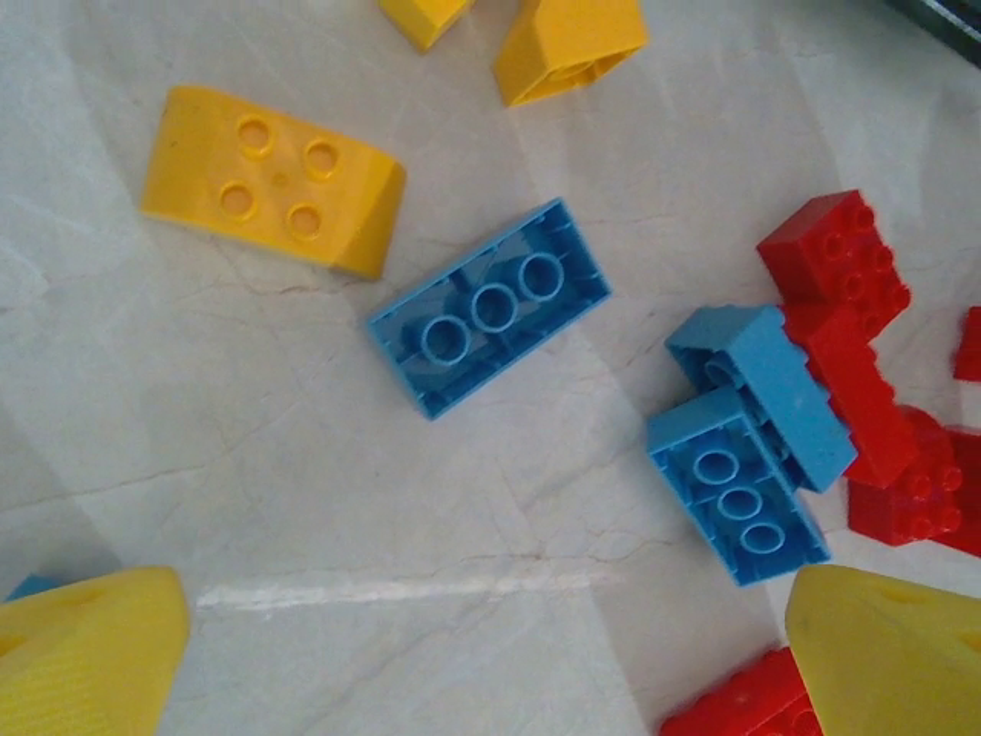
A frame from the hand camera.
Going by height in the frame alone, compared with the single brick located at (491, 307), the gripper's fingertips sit lower.
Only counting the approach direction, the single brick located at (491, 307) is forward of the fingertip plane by 4 inches.
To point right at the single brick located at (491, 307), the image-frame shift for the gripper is up.
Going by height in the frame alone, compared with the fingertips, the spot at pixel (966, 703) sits lower.
